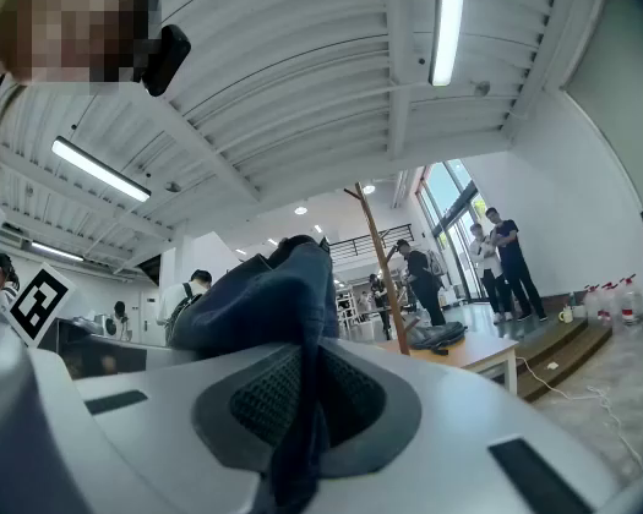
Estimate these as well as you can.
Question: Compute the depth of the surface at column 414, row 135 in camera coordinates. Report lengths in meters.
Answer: The camera is 1.92 m from the surface at column 414, row 135.

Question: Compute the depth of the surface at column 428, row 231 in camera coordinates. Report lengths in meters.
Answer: The camera is 6.08 m from the surface at column 428, row 231.

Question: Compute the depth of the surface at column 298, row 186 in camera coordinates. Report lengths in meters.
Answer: The camera is 2.35 m from the surface at column 298, row 186.

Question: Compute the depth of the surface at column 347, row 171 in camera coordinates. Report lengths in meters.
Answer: The camera is 2.23 m from the surface at column 347, row 171.

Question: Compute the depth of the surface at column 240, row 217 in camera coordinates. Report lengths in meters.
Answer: The camera is 2.64 m from the surface at column 240, row 217.

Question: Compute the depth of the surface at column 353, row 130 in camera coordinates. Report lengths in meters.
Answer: The camera is 1.81 m from the surface at column 353, row 130.

